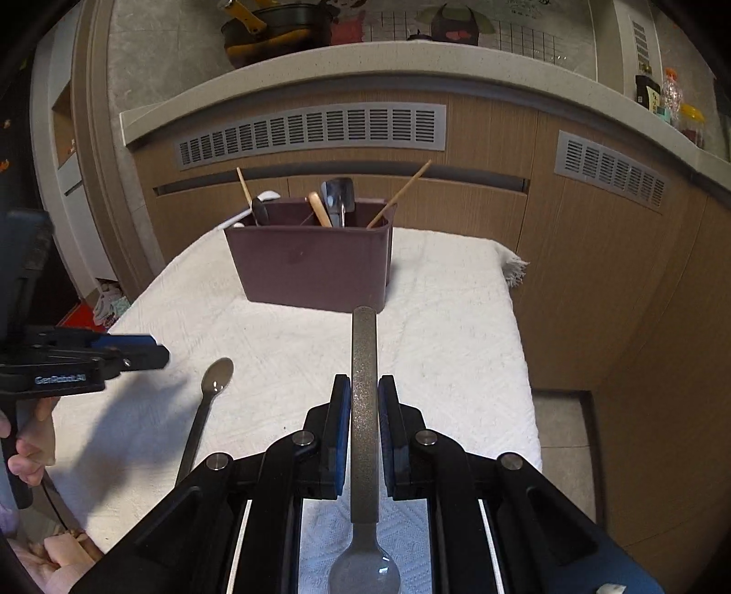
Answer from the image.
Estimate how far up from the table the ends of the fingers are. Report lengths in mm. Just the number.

96

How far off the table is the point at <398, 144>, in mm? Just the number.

152

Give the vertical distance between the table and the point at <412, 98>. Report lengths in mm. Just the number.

234

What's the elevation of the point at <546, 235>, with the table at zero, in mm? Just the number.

27

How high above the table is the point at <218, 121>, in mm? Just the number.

236

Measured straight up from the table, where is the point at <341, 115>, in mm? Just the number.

204

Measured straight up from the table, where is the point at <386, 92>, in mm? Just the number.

243

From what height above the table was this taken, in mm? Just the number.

208

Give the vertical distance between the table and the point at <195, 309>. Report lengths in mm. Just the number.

0

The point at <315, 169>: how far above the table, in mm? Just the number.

102

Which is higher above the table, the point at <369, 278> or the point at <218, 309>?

point at <369, 278>

